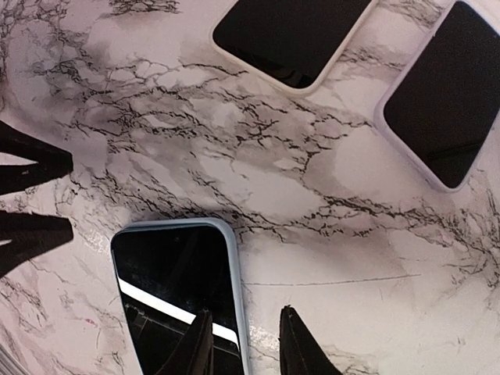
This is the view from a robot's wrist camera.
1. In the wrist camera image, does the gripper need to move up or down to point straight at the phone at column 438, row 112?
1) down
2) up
2)
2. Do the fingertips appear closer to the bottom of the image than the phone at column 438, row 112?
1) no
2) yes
2)
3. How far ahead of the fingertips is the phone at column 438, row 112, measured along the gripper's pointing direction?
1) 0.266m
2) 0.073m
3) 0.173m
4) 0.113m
2)
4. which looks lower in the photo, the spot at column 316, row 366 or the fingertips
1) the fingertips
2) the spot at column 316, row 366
2)
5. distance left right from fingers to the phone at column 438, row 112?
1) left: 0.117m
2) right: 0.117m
2)
